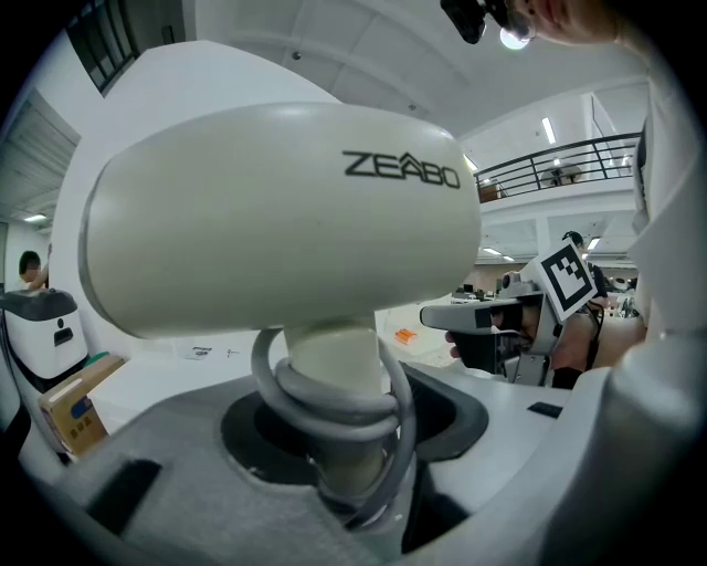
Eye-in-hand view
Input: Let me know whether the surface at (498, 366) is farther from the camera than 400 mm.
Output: no
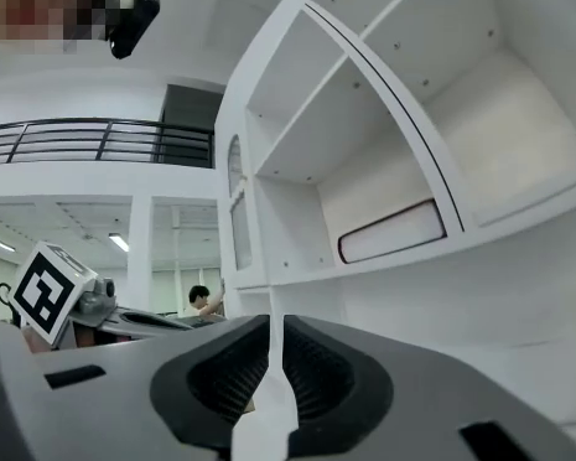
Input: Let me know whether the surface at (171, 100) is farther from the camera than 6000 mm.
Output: no
